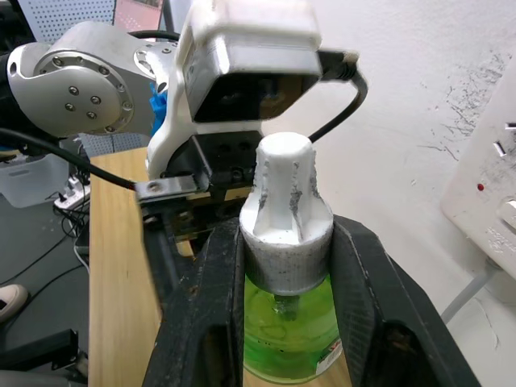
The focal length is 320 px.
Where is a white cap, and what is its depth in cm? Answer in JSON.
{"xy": [285, 217], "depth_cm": 8.2}
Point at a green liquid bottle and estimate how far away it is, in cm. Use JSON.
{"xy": [293, 342], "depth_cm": 10.3}
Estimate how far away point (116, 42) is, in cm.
20.0
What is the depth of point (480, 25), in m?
0.214
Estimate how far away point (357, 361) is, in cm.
6.8
